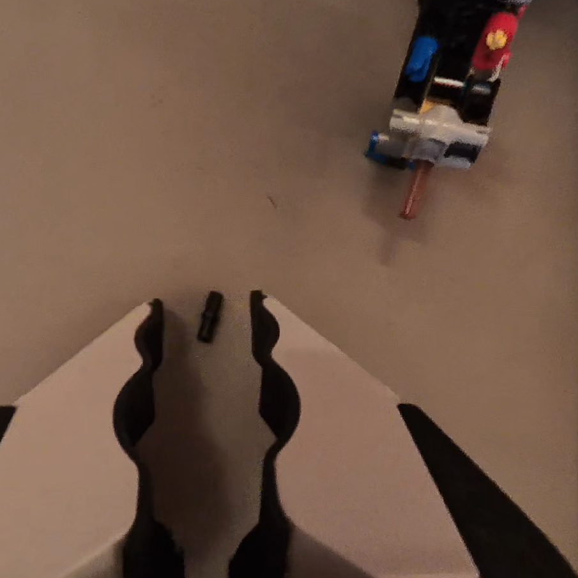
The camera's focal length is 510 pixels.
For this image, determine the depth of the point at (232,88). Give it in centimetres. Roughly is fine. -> Looks like 20 centimetres.
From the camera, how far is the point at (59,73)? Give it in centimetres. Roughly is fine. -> Approximately 16 centimetres.
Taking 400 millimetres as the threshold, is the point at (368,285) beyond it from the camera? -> no
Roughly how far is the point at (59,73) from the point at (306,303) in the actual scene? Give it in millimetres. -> It's about 110 millimetres.
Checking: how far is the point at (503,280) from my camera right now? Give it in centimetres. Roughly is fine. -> About 23 centimetres from the camera.
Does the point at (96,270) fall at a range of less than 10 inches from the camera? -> yes
